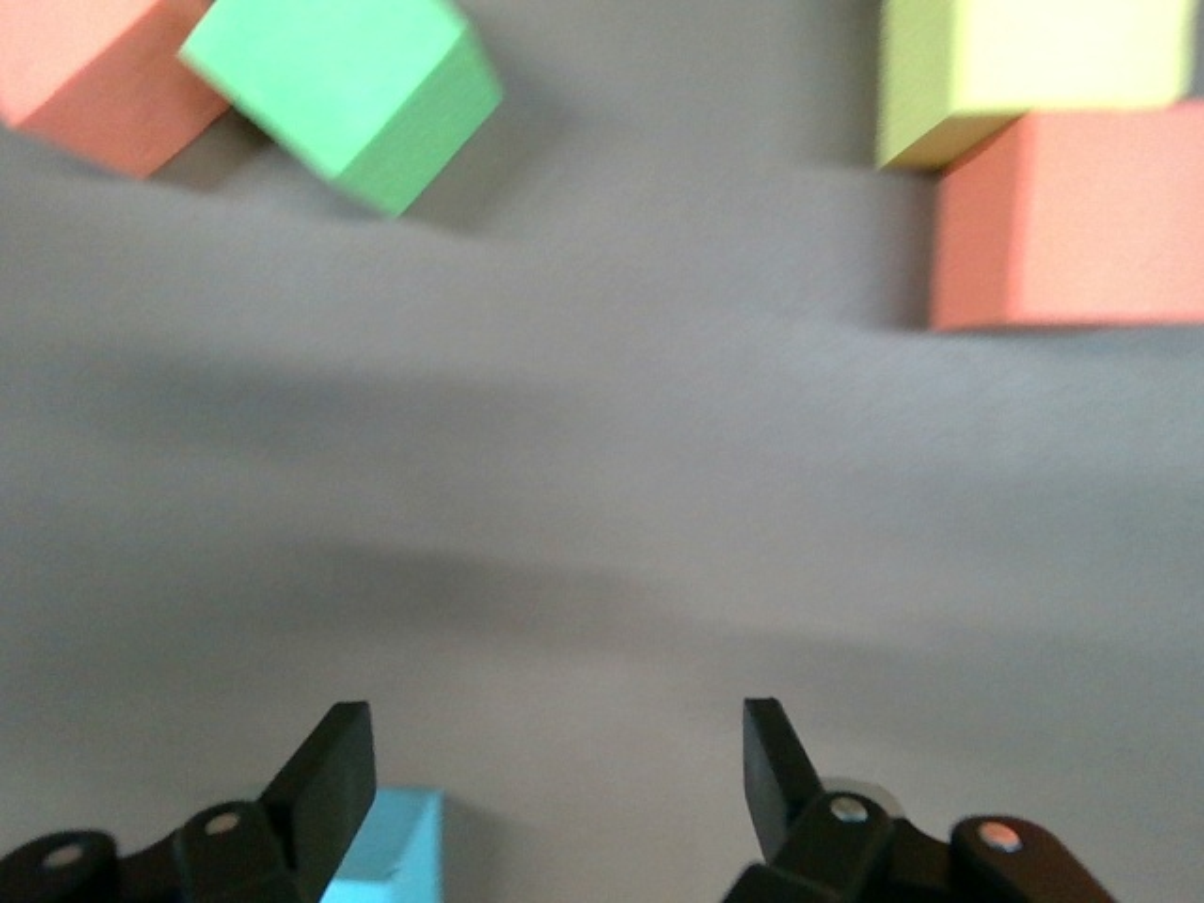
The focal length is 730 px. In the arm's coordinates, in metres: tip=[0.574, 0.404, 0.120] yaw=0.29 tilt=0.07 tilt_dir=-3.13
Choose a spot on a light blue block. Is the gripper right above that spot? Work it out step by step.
Light blue block: pixel (396, 856)
Spot straight below the gripper: (597, 576)
Offset right in the image ≈ -0.071 m
Offset up in the image ≈ -0.091 m
Image right, in the arm's axes = (cos(yaw), sin(yaw)) = (cos(0.29), sin(0.29)) = (0.958, 0.286)
Image up, in the arm's axes = (-sin(yaw), cos(yaw)) = (-0.286, 0.958)
Move = offset right × image right + offset up × image up = -0.071 × (0.958, 0.286) + (-0.091) × (-0.286, 0.958) = (-0.042, -0.107) m
New position = tip + move = (0.574, 0.404) + (-0.042, -0.107) = (0.532, 0.297) m
Distance to move = √((-0.042)² + (-0.107)²) = 0.115 m
Lined up (within 0.02 m)? 0.115 ≥ 0.02, so no
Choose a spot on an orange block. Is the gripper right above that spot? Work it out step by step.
Orange block: pixel (1073, 217)
Spot straight below the gripper: (597, 576)
Offset right in the image ≈ 0.145 m
Offset up in the image ≈ 0.122 m
Image right, in the arm's axes = (cos(yaw), sin(yaw)) = (cos(0.29), sin(0.29)) = (0.958, 0.286)
Image up, in the arm's axes = (-sin(yaw), cos(yaw)) = (-0.286, 0.958)
Move = offset right × image right + offset up × image up = 0.145 × (0.958, 0.286) + 0.122 × (-0.286, 0.958) = (0.104, 0.158) m
New position = tip + move = (0.574, 0.404) + (0.104, 0.158) = (0.678, 0.562) m
Distance to move = √(0.104² + 0.158²) = 0.189 m
Lined up (within 0.02 m)? 0.189 ≥ 0.02, so no
